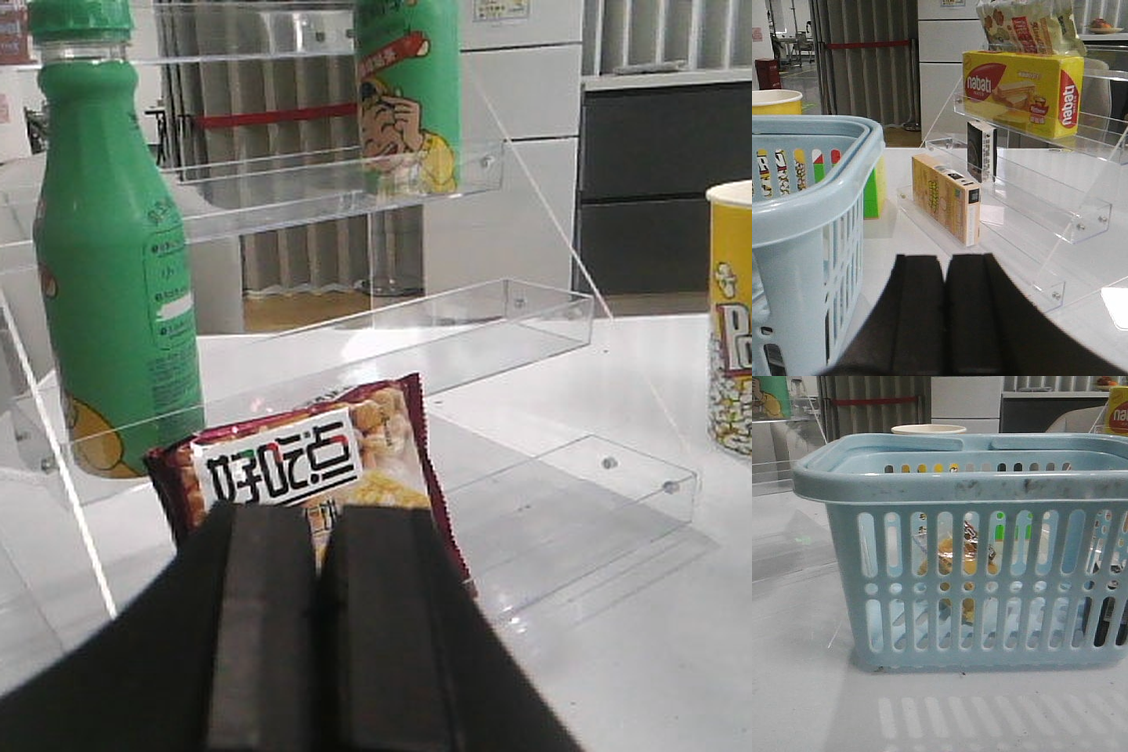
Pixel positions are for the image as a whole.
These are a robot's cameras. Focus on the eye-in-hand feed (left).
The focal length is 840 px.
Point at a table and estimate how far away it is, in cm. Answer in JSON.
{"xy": [734, 687], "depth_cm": 37.8}
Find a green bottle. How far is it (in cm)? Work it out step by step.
Position in the image: (119, 257)
Edges: (35, 246), (183, 223)
Span in pixels = √((183 - 35)² + (246 - 223)²) = 150 px
True span ≈ 6.4 cm
Depth = focal length × true span / span in pixels = 840 × 6.4 / 150 = 35.8 cm
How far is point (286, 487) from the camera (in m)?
0.370
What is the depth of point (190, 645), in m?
0.080
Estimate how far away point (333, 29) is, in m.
0.573
